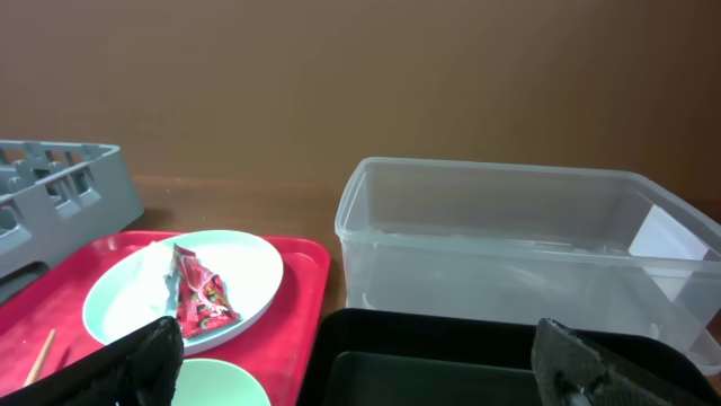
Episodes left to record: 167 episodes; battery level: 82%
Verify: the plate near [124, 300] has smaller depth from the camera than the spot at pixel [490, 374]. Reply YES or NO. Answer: NO.
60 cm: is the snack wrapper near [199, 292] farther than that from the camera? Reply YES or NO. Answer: NO.
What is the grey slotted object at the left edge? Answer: It looks like a plastic dish rack or basket.
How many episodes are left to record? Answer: There are 167 episodes left to record.
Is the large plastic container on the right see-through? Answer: Yes, it is.
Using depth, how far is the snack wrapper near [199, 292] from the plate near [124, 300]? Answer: Somewhere around 7.7 cm.
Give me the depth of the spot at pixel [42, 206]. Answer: Somewhere near 39.1 cm.
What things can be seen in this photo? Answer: Clear plastic bin, black tray, red tray, grey rack, white plate, light green dish, red packet, thin stick, gripper fingers
